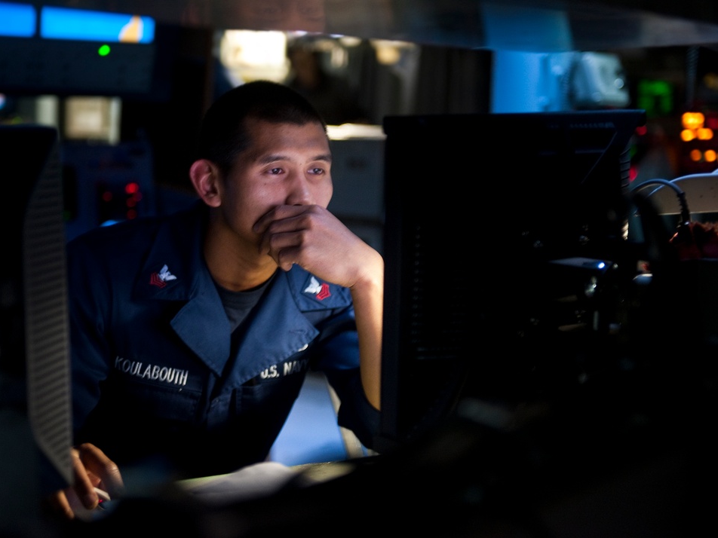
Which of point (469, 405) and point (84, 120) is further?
point (84, 120)

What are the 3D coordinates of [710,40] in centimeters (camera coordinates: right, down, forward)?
(61, -40, 143)

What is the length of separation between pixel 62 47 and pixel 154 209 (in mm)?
797

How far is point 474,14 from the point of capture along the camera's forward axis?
4.33ft

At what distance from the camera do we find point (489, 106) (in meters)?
2.28

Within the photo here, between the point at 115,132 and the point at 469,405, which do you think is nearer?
the point at 469,405

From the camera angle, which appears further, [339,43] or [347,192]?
[339,43]

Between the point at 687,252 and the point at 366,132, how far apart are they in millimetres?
2586

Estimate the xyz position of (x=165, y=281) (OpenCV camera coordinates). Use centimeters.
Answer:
(-34, 2, 146)

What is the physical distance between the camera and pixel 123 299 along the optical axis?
1.44m

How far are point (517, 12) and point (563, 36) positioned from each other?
332 mm

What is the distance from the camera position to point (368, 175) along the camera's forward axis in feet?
11.0

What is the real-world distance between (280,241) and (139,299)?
1.06 ft

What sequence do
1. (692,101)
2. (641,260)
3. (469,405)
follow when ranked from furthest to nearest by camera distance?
(692,101) > (641,260) > (469,405)

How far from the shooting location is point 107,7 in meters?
1.45

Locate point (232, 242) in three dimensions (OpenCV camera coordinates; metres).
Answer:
(-0.23, -0.05, 1.48)

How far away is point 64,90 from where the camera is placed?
266 cm

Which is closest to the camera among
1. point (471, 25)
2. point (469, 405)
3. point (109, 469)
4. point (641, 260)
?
point (469, 405)

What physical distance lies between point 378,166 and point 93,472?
7.50 feet

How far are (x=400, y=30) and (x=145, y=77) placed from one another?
1527 millimetres

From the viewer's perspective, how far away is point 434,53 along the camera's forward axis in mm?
3796

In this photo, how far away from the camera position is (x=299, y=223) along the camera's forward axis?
128 centimetres

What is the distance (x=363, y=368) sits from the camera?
138cm
